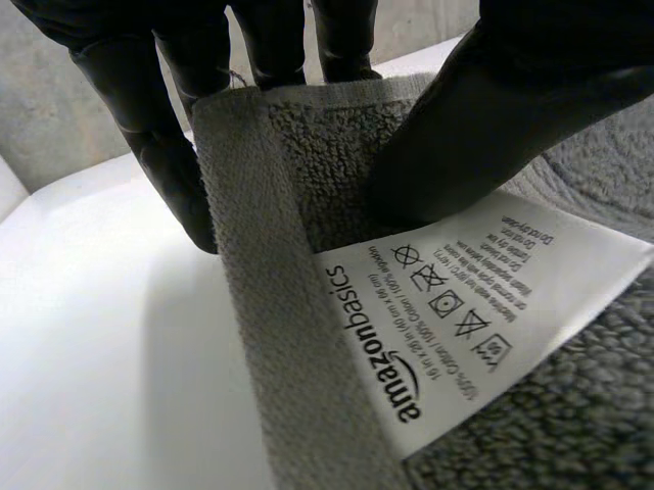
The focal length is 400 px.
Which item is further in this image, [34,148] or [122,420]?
[34,148]

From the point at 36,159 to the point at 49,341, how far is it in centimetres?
37.7

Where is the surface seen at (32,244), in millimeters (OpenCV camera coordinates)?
(-227, -3, 305)

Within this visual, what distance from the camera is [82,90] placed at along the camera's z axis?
448 millimetres

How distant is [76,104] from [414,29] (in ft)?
1.401

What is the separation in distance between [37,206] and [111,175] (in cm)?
7.5

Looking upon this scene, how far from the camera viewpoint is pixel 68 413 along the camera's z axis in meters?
0.147

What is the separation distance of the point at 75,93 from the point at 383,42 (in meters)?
0.378

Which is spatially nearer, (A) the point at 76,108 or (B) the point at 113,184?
(B) the point at 113,184

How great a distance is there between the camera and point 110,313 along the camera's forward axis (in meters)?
0.195

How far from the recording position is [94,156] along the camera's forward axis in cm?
48.1

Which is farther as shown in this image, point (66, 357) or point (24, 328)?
point (24, 328)

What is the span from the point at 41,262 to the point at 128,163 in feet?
0.678

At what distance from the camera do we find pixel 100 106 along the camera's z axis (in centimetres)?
46.1

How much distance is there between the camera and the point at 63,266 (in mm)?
255

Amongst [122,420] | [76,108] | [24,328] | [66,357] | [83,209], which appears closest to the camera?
[122,420]

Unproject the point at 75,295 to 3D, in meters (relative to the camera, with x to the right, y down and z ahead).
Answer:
(-0.139, 0.026, 0.218)

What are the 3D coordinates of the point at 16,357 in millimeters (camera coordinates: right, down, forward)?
(-145, 51, 185)

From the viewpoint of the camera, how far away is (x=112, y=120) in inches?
18.59

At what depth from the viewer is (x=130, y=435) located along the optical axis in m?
0.133

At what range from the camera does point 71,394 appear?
0.155 m

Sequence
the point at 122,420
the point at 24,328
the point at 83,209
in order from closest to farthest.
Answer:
the point at 122,420
the point at 24,328
the point at 83,209

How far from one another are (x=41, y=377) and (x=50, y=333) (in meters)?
0.032
